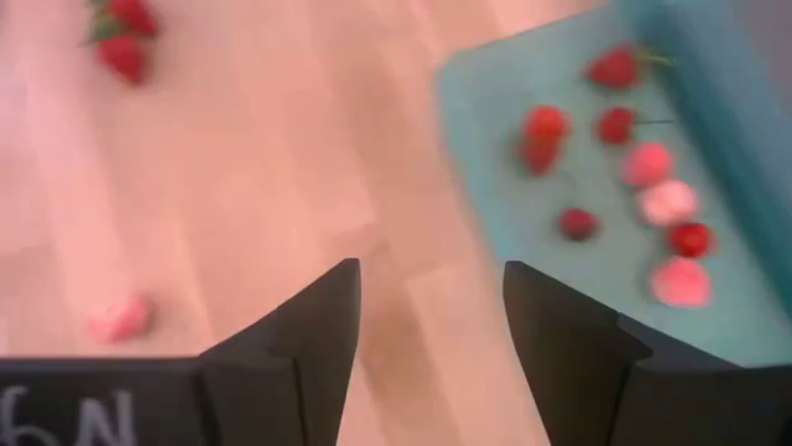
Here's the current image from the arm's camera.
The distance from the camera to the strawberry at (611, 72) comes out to 12 in.
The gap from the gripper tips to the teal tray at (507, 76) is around 9 in.
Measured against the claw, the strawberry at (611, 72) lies right.
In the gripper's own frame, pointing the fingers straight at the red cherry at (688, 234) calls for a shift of 7 in to the right and 2 in down.
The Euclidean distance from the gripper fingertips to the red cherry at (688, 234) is 10 in.
